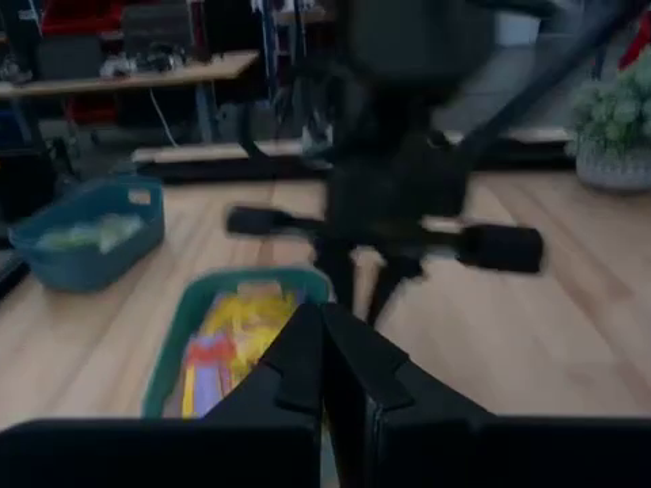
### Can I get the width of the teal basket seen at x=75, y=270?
0.158 meters.

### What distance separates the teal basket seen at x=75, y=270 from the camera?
0.410 meters.

